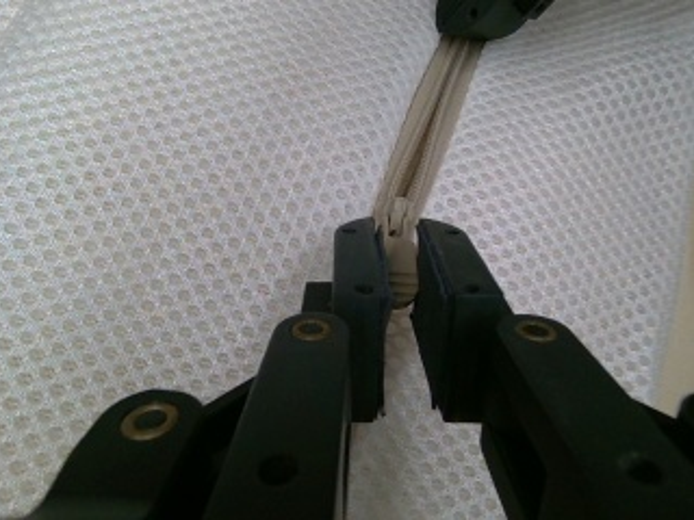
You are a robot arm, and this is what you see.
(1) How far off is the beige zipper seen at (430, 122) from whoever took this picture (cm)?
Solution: Approx. 12.7 cm
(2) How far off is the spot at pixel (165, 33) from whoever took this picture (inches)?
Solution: Approx. 5.3 in
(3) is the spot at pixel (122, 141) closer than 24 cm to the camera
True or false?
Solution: True
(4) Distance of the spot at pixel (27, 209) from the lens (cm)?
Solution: Approx. 11.8 cm
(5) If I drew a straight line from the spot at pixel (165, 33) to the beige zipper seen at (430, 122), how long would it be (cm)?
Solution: Approx. 7.8 cm
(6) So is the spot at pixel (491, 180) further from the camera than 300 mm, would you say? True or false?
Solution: False
